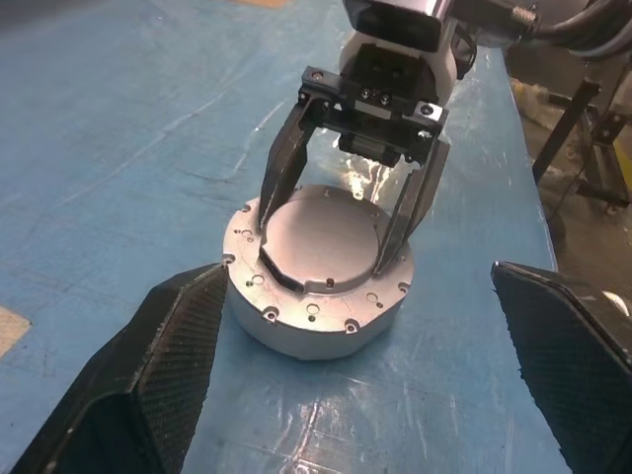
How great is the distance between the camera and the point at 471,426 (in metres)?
0.17

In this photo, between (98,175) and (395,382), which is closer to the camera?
(395,382)

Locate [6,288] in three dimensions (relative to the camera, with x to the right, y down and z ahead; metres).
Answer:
(-0.160, 0.024, 0.197)

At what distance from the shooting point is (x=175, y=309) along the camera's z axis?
0.07 meters

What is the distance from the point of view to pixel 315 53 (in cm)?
45.3

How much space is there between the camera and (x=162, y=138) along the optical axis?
305mm

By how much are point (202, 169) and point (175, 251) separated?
82 mm

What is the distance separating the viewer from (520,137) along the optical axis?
1.193ft

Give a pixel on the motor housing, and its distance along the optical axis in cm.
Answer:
[316, 320], 16.4 cm

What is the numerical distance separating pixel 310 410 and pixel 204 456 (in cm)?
4.6

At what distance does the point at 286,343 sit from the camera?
0.561 ft

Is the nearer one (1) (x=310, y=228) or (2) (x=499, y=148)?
(1) (x=310, y=228)

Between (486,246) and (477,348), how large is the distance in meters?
0.08

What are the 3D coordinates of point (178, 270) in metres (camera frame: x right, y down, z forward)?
(-0.077, 0.016, 0.215)

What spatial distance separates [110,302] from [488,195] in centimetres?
26.0

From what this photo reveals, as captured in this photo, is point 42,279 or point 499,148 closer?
point 42,279

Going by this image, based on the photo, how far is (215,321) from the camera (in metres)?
0.09

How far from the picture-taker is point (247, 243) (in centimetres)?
18.6
